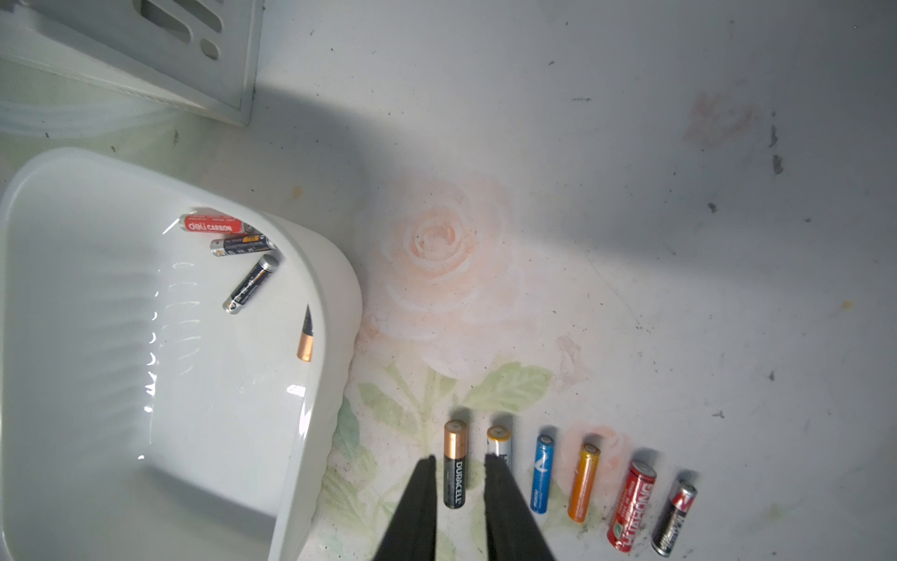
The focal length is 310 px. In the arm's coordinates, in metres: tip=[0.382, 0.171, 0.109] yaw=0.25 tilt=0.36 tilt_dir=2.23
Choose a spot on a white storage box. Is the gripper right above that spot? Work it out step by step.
White storage box: pixel (121, 364)
Spot straight below the gripper: (452, 467)
Offset right in the picture ≈ -0.226 m
Offset up in the picture ≈ -0.011 m, after correcting for the viewing angle (in raw pixels, the point is above the landing spot)
Picture right, in the arm's axes = (cos(yaw), sin(yaw)) = (cos(0.25), sin(0.25)) = (0.969, 0.247)
Picture up, in the arm's axes = (-sin(yaw), cos(yaw)) = (-0.247, 0.969)
Move = offset right × picture right + offset up × picture up = -0.226 × (0.969, 0.247) + (-0.011) × (-0.247, 0.969) = (-0.216, -0.066) m
New position = tip + move = (0.382, 0.171) + (-0.216, -0.066) = (0.166, 0.105) m
Distance to move = √((-0.216)² + (-0.066)²) = 0.226 m
Lined up (within 0.02 m)? 0.226 ≥ 0.02, so no
